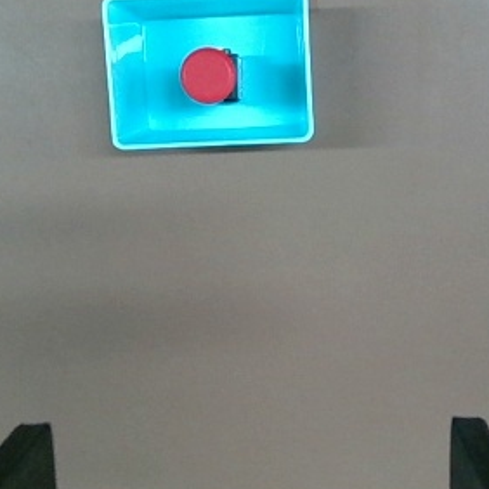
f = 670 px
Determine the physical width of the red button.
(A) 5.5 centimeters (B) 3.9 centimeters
B

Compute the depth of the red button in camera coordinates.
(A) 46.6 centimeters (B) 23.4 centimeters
A

